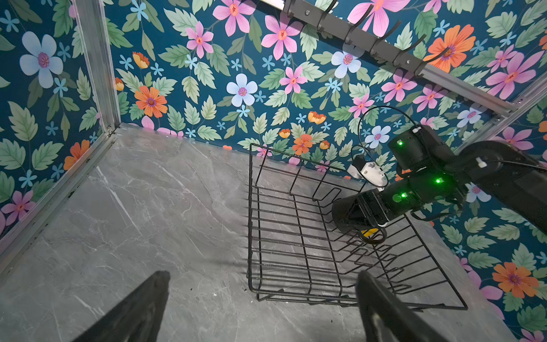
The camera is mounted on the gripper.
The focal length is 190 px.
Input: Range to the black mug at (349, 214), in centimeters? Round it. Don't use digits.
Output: forty-five centimetres
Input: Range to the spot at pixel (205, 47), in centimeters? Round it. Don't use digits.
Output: forty-eight centimetres
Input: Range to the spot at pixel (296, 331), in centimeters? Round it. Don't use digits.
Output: thirty-five centimetres
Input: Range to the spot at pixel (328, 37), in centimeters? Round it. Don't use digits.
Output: forty-eight centimetres
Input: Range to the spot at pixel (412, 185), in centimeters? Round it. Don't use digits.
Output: thirty-five centimetres
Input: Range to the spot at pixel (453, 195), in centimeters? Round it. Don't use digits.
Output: thirty-two centimetres
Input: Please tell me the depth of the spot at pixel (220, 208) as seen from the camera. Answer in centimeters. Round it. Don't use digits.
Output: forty-seven centimetres
